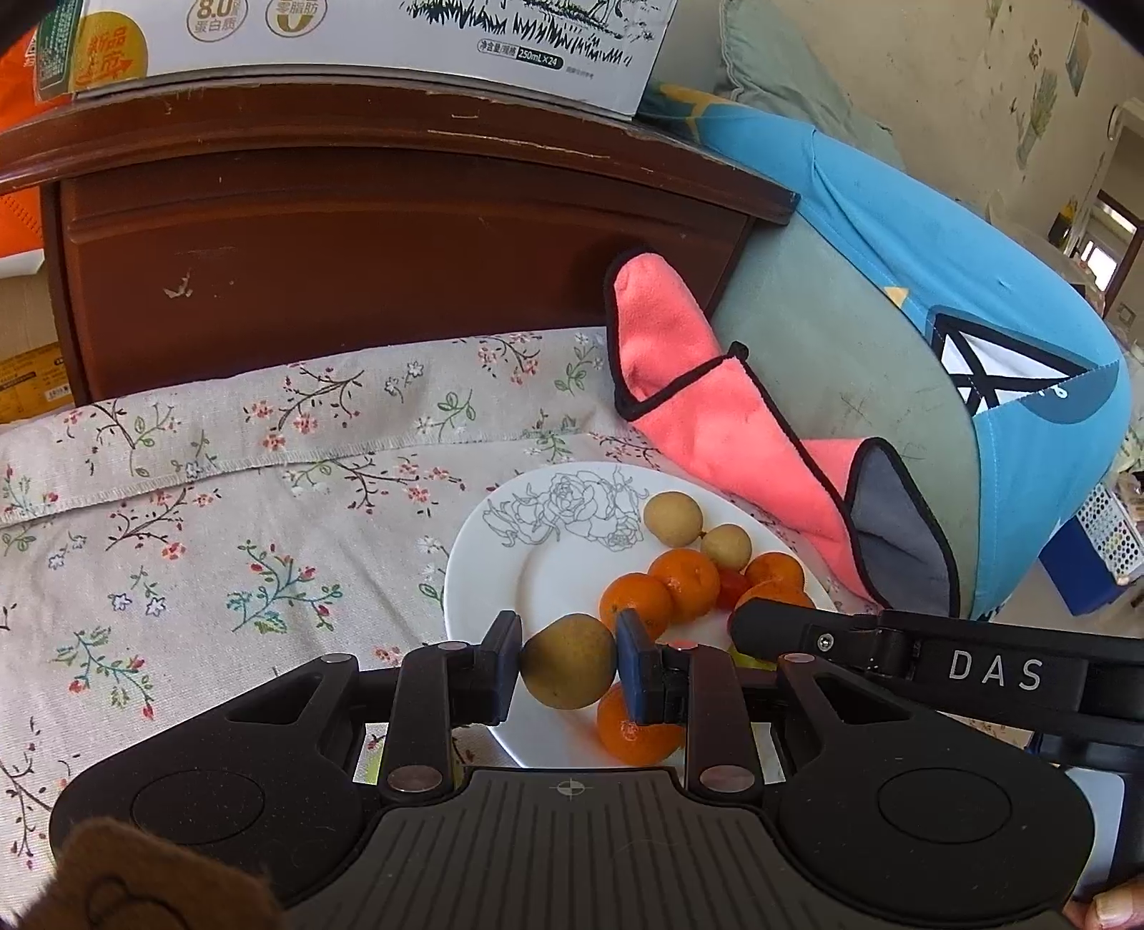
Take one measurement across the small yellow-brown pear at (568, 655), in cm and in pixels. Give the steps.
Physical size ≈ 2.6 cm
Edge pixels: (568, 614), (568, 710)
Size in the image = 710 - 614 = 96 px
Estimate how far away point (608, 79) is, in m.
0.260
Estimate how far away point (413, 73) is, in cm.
20.4
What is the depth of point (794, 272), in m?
0.356
